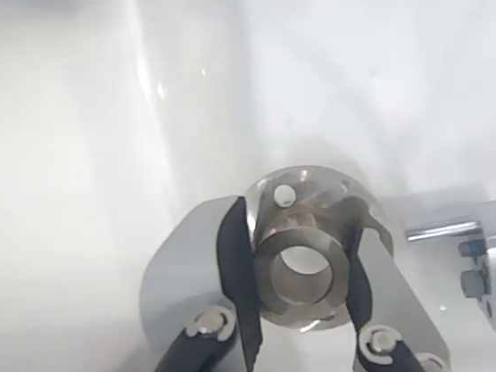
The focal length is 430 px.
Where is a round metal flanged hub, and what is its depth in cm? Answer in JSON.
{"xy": [304, 215], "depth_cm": 13.1}
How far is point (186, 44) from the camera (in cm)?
14.5
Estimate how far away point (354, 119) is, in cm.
14.6
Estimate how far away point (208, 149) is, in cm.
15.4
